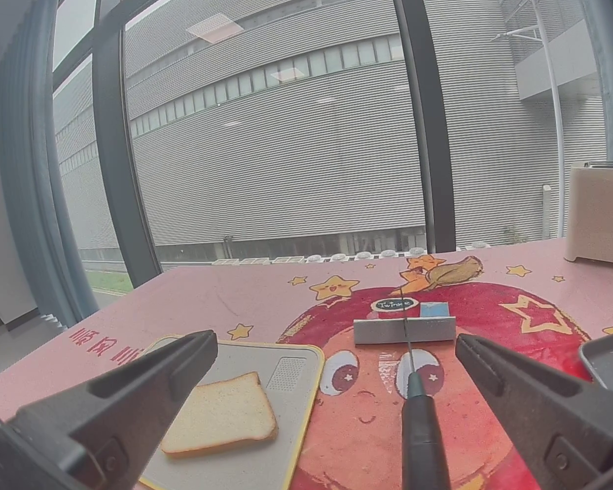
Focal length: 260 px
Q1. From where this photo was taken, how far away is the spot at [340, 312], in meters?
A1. 0.350 m

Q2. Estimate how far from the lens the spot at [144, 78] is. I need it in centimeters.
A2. 101.4 cm

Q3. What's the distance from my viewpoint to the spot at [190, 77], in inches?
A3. 36.8 in

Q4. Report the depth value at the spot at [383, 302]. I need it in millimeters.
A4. 351 mm

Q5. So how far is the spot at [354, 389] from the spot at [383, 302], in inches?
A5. 6.0 in

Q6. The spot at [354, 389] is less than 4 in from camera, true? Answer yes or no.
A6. no

